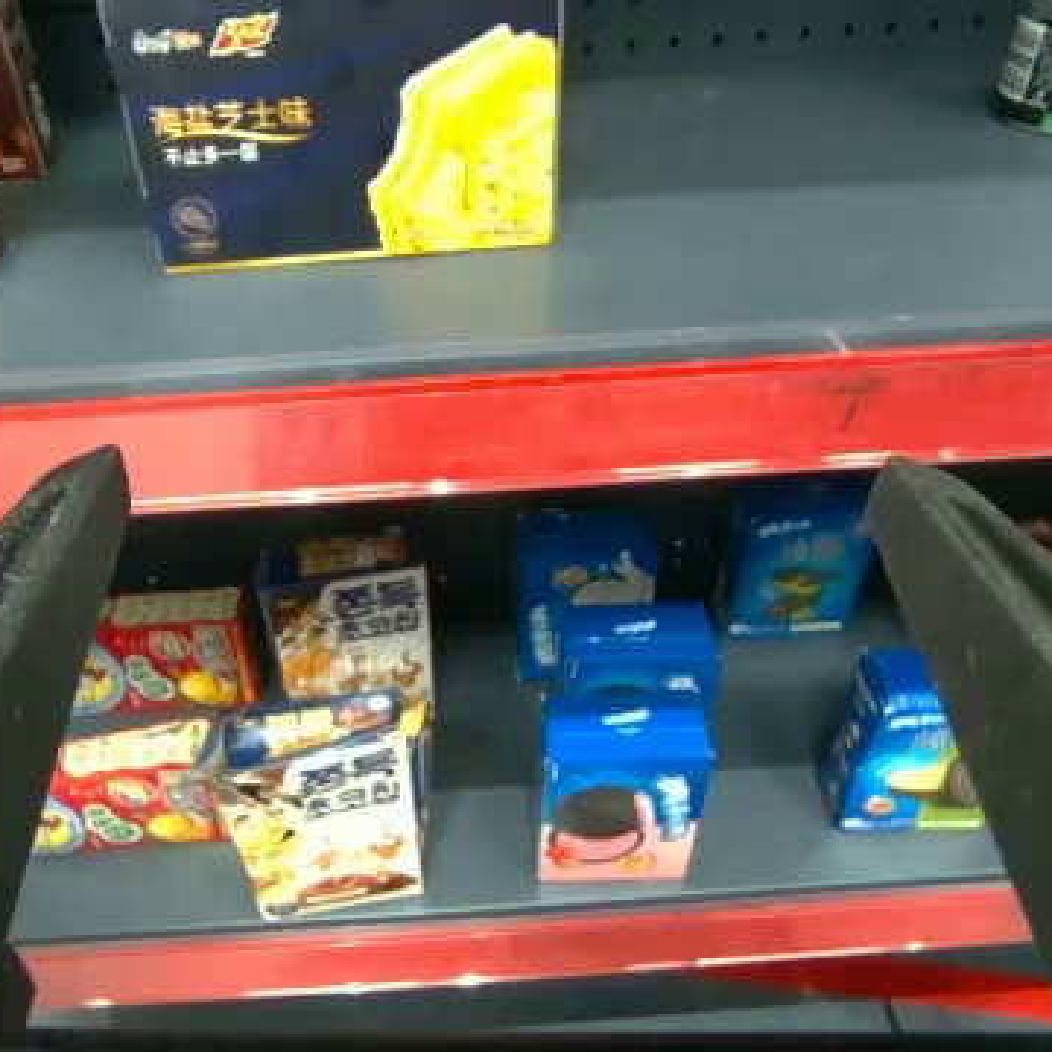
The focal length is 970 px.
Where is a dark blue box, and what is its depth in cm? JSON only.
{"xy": [340, 132], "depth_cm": 34.9}
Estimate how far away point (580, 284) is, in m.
0.37
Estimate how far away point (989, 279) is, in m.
0.36
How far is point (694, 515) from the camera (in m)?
0.72
